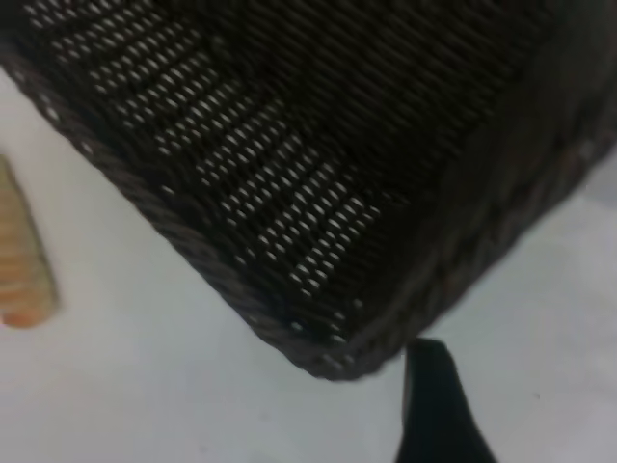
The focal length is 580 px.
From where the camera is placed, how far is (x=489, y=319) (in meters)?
0.286

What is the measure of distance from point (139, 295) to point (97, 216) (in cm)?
6.7

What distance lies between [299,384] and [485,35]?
0.786 ft

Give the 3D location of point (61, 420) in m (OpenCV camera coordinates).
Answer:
(-0.243, 0.185, 0.595)

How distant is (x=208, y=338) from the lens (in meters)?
0.416

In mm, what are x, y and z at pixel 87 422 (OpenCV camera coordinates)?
(-206, 178, 565)

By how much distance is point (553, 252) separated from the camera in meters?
0.257

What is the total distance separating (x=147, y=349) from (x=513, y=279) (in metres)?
0.300

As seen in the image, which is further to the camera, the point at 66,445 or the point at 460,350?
the point at 66,445

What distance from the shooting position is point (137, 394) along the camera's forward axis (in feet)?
1.621

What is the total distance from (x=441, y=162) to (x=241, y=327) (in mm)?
193

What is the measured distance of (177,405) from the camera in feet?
1.529

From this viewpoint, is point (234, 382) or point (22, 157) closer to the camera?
point (234, 382)

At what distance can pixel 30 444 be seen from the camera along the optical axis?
2.171ft

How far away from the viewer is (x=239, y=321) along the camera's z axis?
1.289ft

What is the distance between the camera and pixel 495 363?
11.50 inches

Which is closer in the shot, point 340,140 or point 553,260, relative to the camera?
point 553,260
